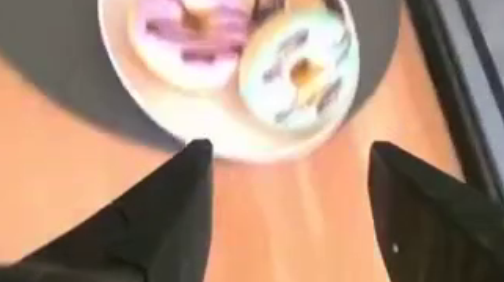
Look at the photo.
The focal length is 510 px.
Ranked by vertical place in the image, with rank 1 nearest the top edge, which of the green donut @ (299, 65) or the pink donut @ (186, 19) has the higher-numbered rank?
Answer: the green donut
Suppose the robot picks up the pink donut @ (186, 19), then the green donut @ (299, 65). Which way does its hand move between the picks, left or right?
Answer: right
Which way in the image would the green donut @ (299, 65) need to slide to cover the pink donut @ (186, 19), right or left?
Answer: left
